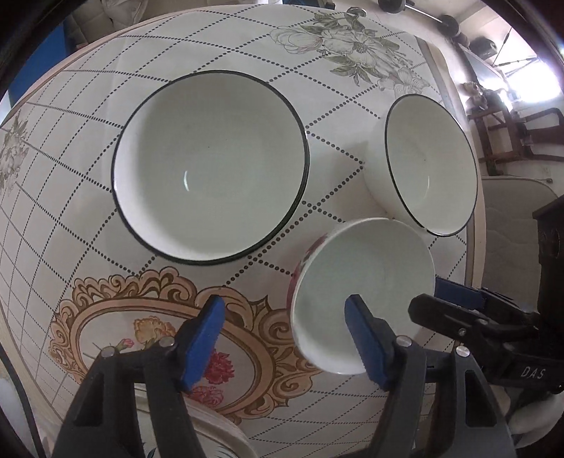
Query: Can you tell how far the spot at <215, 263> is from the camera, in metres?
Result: 0.108 metres
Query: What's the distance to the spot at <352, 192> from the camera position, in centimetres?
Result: 18.1 centimetres
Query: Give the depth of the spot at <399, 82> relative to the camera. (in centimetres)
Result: 18.4 centimetres
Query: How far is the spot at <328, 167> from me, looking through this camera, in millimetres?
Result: 177 millimetres
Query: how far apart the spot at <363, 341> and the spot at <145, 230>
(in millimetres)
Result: 123 millimetres
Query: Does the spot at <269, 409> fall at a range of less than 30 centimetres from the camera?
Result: Yes
